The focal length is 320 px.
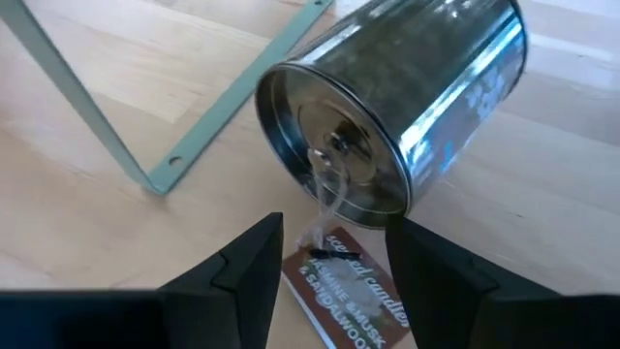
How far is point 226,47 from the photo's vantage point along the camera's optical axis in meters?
0.22

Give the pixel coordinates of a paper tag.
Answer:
(344, 292)

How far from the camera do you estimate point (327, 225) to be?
146 millimetres

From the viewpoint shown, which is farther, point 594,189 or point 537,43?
point 537,43

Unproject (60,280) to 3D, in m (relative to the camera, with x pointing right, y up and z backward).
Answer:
(-0.104, -0.046, -0.131)

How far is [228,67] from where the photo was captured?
0.21m

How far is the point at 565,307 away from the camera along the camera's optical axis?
0.136ft

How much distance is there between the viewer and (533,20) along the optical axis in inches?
9.40

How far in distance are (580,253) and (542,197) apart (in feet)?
0.10

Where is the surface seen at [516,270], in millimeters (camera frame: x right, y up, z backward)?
(90, -43, -135)

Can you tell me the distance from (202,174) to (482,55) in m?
0.13

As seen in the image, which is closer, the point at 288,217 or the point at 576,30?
the point at 288,217

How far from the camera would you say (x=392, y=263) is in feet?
0.32

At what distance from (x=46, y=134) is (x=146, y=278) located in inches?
4.36

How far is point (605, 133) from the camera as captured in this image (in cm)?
17.8

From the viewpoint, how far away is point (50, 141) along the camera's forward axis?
0.17m

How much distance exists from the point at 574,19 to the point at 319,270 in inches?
10.92

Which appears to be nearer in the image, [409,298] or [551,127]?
[409,298]

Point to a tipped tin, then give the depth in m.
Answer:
[397,108], 0.096 m
